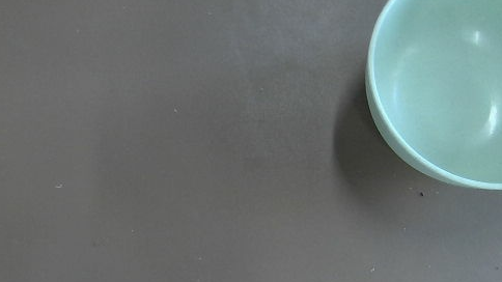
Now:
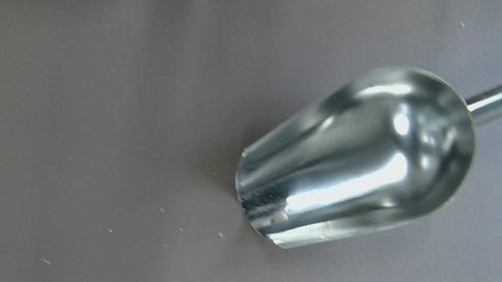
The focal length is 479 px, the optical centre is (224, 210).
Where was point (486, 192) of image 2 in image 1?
out of view
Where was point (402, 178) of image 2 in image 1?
out of view
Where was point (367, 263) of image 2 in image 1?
out of view
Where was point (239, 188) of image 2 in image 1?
out of view
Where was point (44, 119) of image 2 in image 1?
out of view
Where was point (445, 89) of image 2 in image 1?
out of view
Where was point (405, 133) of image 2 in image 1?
out of view
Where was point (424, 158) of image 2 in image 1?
out of view
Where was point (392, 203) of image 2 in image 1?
out of view
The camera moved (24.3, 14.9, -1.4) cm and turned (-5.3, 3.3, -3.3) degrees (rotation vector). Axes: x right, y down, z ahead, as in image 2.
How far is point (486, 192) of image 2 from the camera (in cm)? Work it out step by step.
In image 1: out of view, so can't triangulate
Estimated depth ≈ 34.3 cm
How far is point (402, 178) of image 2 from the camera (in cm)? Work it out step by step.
In image 1: out of view, so can't triangulate
Estimated depth ≈ 31.4 cm
